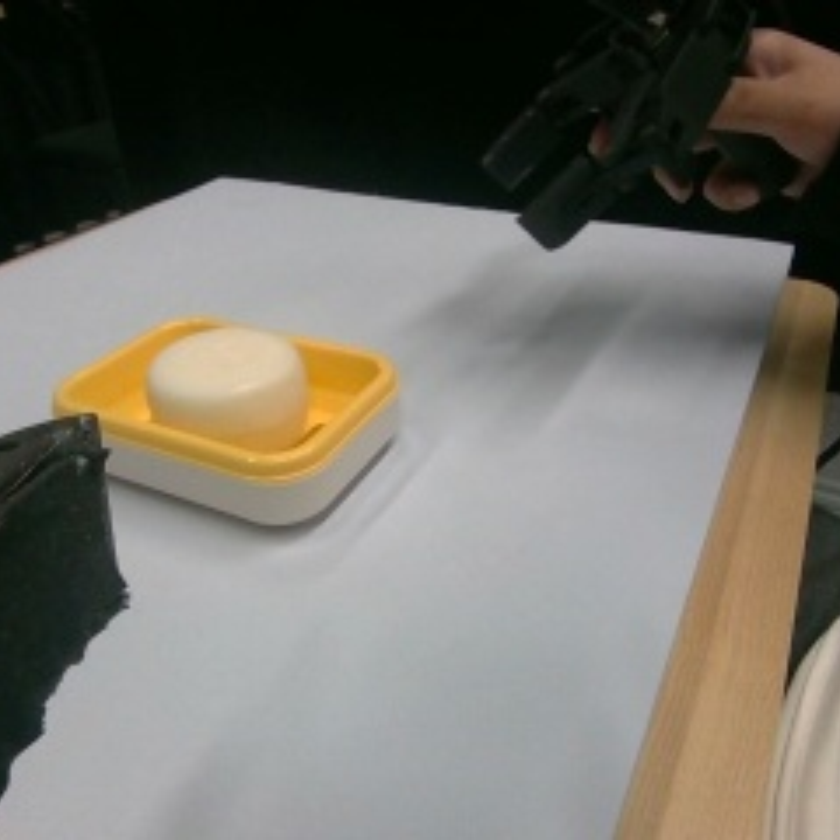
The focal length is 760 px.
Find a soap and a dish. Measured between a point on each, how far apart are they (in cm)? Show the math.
Soap: pixel (229, 379), depth ≈ 29.3 cm
Dish: pixel (250, 474), depth ≈ 26.9 cm
Offset across the image ≈ 3.7 cm
Depth offset = 29.3 - 26.9 = 2.4 cm
Distance = √(offset across the image² + depth offset²) = √(3.7² + 2.4²) = 4.4 cm
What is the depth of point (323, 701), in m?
0.221
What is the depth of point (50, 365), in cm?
40.9
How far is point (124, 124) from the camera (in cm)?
117.7
